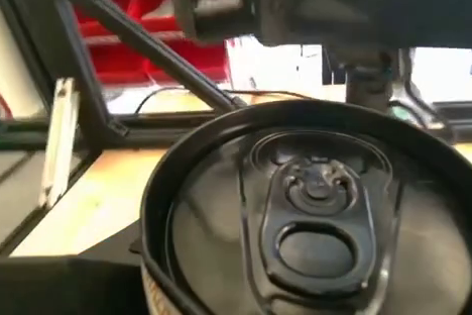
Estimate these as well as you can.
the black frame rail at (150, 53) side relative to gripper (left/right)	left
